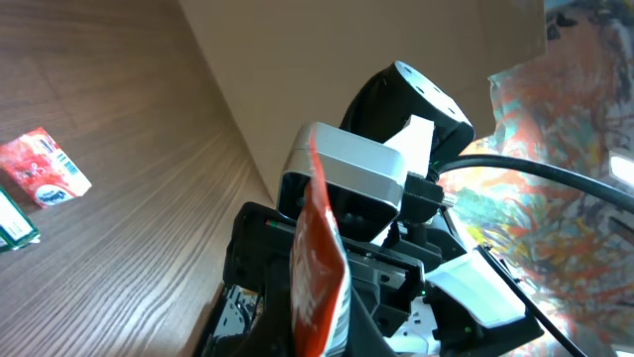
Along the viewing direction, how far away is point (599,302)? (Unit: feet) Tell me briefly. It's about 8.9 ft away.
Based on this photo, what's the distance between point (153,269) and point (572,255)? (Unit: feet) Tell me briefly. I'd say 10.6 ft.
Tell me the distance from the viewpoint to point (93,340). (Unit: feet) Tell me briefly. That's 1.1 ft.
am i right that point (586,146) is further from camera than point (191,253)
Return a boolean. true
For the log: distance between point (599,302) and point (586,146)? (Unit: feet) Tell me briefly. Looks like 4.9 ft.
How far apart are point (191,253) and point (93,340) in real space, point to point? (Unit: feet) Tell me briefly. ~0.7 ft
